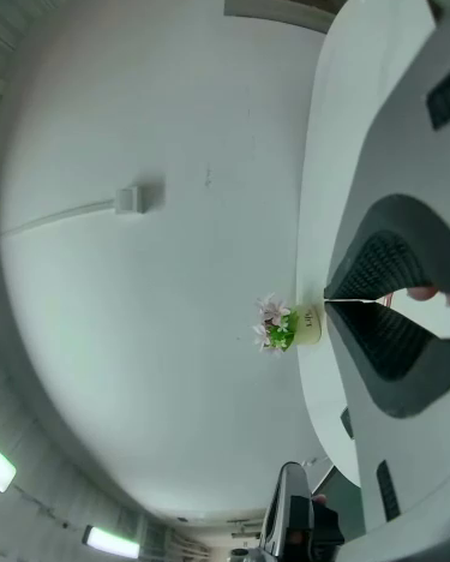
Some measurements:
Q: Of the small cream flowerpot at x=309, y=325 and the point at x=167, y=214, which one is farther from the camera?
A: the point at x=167, y=214
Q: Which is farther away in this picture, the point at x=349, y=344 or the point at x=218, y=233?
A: the point at x=218, y=233
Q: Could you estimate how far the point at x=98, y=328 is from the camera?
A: about 656 millimeters
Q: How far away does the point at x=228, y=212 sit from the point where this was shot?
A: about 588 millimeters
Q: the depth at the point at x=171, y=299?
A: about 642 millimeters
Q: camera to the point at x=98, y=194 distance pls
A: about 558 millimeters
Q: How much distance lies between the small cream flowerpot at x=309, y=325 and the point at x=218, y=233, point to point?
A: about 403 millimeters
